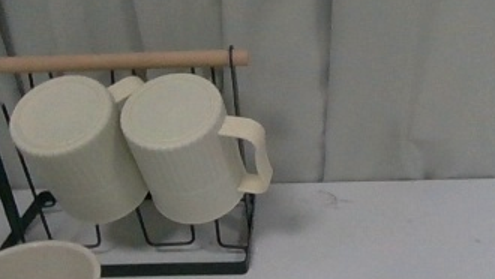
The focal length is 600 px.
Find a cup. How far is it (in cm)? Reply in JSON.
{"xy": [182, 134], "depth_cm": 41.3}
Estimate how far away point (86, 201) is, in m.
0.46
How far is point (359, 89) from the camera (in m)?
0.56
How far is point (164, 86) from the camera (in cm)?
43.7
